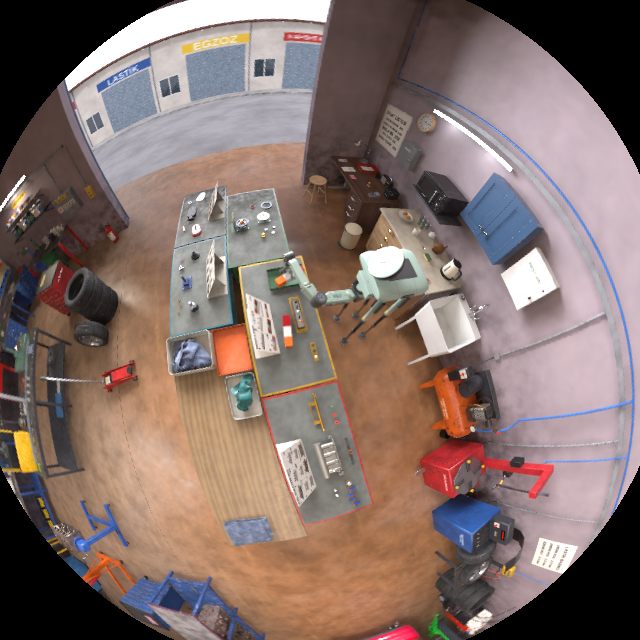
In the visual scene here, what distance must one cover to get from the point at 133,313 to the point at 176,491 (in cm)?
249.6

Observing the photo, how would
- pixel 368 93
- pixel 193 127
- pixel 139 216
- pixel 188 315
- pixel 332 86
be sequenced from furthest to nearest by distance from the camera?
pixel 193 127
pixel 139 216
pixel 368 93
pixel 332 86
pixel 188 315

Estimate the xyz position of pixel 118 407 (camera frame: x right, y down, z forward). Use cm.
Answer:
(-273.4, 118.7, 176.3)

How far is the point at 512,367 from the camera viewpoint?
58.81 inches

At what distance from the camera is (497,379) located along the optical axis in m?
1.695

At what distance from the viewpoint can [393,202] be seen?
261.2cm

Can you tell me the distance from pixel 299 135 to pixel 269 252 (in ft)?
17.708

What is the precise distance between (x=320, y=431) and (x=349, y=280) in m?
2.037

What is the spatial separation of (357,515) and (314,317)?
2483 millimetres

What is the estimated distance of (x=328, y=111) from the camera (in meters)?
2.125

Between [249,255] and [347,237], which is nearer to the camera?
[249,255]

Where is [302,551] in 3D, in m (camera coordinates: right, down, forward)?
(-0.220, 2.915, 1.505)

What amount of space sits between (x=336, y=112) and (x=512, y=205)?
2.879m

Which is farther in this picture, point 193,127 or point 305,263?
point 193,127

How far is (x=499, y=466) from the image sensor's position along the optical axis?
1.317 meters

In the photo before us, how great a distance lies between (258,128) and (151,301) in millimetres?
6196

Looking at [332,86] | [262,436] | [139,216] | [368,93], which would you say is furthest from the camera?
[139,216]

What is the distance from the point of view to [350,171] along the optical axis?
108.97 inches

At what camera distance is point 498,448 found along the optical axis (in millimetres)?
1585

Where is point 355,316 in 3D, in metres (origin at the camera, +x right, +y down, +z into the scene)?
(0.449, -0.044, 2.653)

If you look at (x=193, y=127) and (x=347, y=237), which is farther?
(x=193, y=127)

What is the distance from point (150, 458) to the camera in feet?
5.403

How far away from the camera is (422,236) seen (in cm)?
219.6
